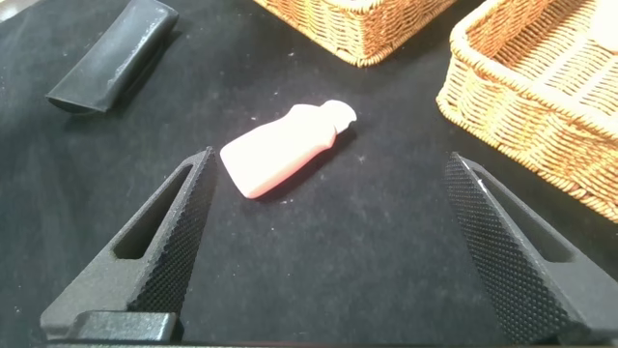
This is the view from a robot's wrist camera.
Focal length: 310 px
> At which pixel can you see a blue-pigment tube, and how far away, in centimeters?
can't see any blue-pigment tube
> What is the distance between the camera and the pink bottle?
approximately 25.5 cm
